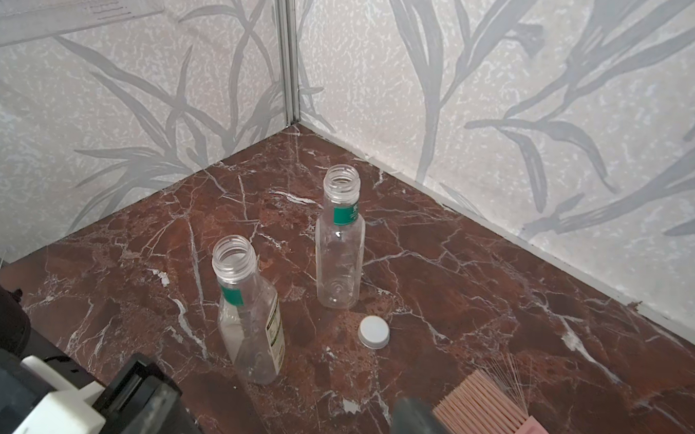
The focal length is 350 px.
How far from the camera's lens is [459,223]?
64.7 centimetres

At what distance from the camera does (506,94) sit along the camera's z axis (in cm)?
56.8

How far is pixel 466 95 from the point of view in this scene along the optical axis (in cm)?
60.8

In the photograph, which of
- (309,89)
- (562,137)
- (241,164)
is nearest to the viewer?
(562,137)

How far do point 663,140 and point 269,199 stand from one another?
0.554 metres

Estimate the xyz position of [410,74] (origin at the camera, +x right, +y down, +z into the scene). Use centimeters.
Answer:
(10.6, -24.0, 65.6)

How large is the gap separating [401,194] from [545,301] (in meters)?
0.274

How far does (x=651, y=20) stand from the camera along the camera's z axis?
43.8cm

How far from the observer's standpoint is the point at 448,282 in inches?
21.82

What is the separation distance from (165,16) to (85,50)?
15.6 centimetres

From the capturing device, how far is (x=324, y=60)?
0.779m

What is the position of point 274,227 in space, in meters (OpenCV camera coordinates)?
(-0.136, 0.018, 0.617)

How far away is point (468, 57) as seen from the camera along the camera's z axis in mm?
576

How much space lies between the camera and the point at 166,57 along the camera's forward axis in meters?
0.633

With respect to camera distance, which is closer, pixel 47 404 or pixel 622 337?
pixel 47 404

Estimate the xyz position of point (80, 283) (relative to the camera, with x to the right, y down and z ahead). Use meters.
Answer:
(-0.444, 0.104, 0.506)

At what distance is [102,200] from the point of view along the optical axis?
0.664m

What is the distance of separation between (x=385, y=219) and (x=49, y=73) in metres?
0.631

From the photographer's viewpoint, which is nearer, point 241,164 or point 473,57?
point 473,57

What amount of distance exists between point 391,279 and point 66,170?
2.086 ft

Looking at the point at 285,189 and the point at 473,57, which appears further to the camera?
the point at 285,189

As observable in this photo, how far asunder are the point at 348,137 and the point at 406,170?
167 millimetres

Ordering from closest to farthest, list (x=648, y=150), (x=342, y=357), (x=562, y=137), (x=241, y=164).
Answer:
(x=342, y=357) < (x=648, y=150) < (x=562, y=137) < (x=241, y=164)
